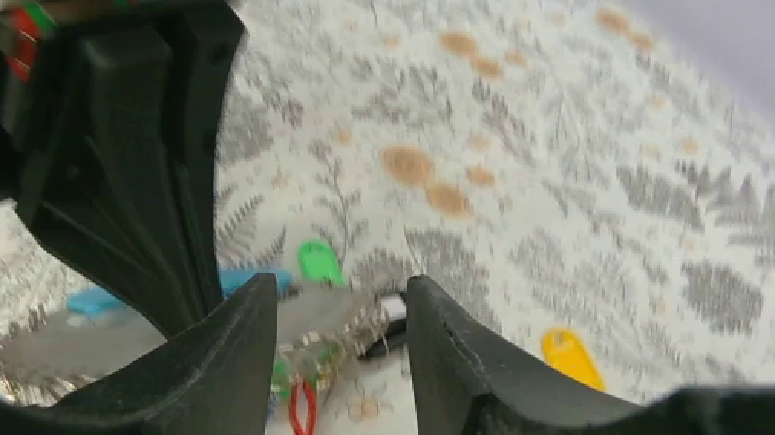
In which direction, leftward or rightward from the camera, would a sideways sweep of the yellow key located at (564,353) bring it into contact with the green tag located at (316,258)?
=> Leftward.
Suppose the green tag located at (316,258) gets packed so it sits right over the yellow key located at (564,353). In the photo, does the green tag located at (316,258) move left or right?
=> Right.
